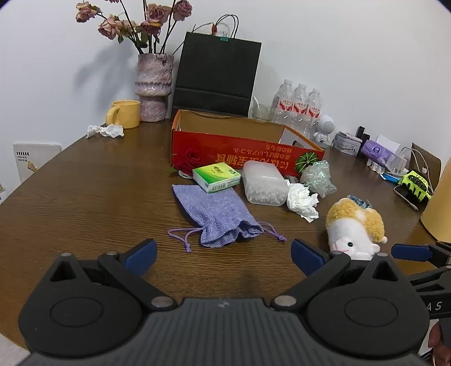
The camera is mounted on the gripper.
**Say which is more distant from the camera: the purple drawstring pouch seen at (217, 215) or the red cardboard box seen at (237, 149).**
red cardboard box

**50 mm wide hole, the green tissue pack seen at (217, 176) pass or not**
No.

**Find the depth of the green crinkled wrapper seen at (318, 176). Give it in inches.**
14.6

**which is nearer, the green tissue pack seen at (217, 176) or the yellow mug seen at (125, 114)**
green tissue pack

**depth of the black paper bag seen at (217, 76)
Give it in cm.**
61.1

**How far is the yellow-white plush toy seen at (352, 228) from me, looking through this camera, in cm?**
23.0

